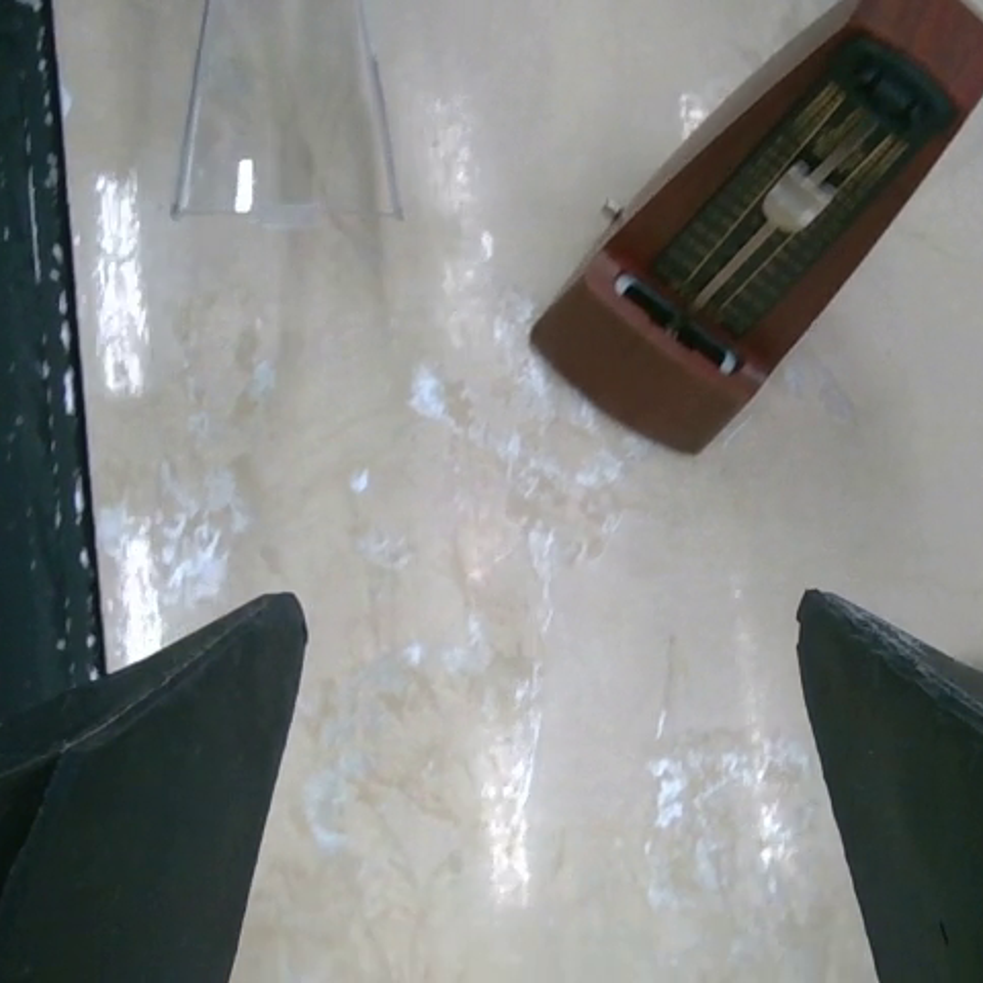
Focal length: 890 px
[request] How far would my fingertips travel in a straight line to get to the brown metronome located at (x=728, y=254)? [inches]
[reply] 7.6 in
